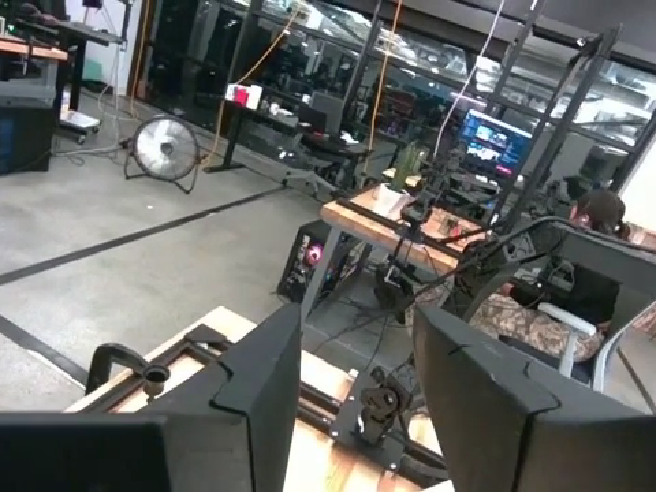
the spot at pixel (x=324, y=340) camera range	2.30 m
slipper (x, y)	not in frame
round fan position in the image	(x=163, y=142)
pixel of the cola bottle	cola bottle not found
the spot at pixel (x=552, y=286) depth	2.12 m
